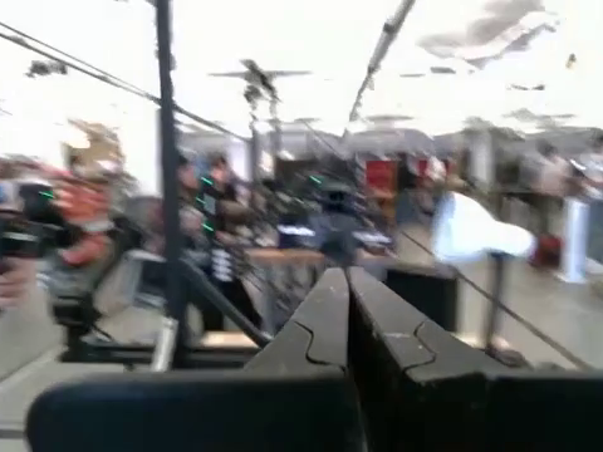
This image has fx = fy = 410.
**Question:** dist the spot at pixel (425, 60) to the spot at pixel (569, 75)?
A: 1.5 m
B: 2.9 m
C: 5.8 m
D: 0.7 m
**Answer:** A

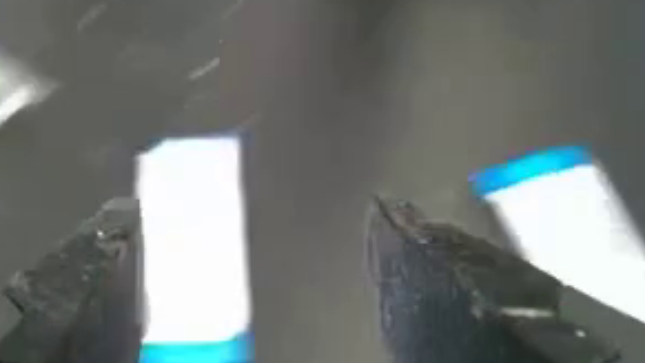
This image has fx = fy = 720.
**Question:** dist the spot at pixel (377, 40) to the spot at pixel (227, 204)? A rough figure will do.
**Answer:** 0.1 m

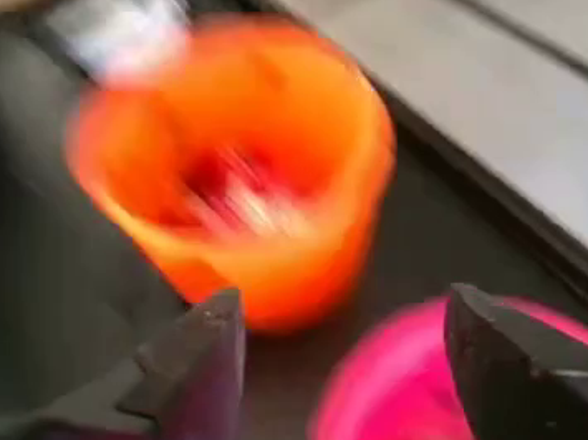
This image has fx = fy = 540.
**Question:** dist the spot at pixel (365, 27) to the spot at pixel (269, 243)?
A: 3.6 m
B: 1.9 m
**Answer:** B

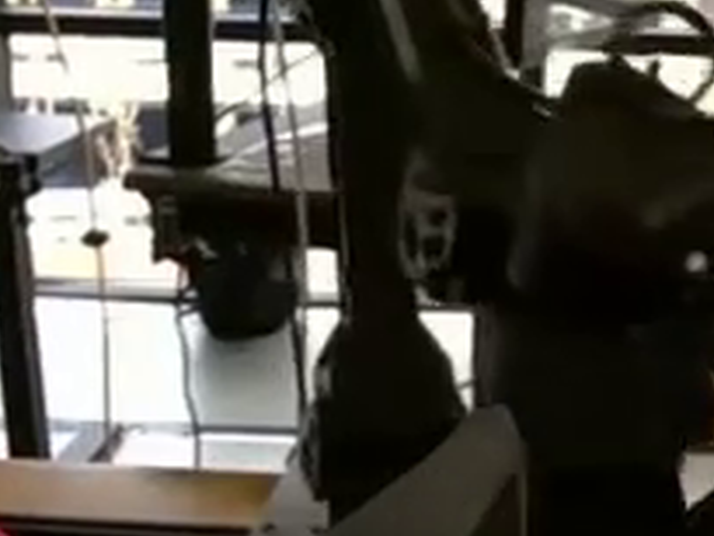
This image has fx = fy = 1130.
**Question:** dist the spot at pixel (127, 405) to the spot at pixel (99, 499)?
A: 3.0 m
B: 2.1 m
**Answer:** B

